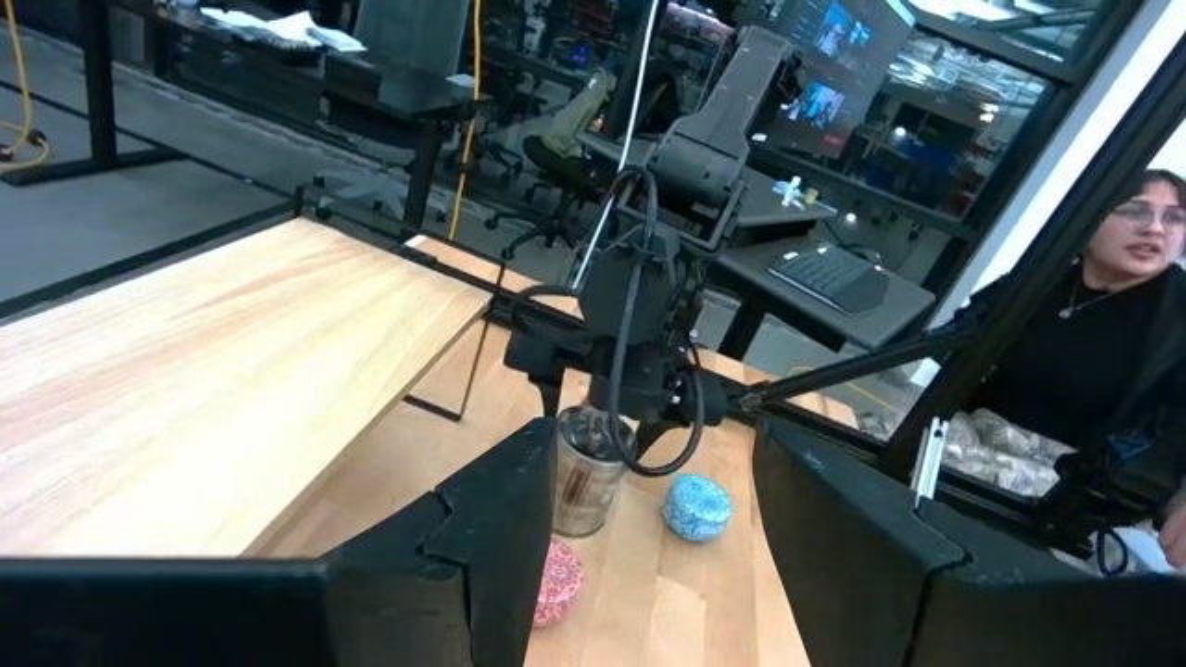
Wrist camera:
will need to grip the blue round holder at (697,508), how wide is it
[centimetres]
about 5.9 centimetres
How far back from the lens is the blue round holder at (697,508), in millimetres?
about 561 millimetres
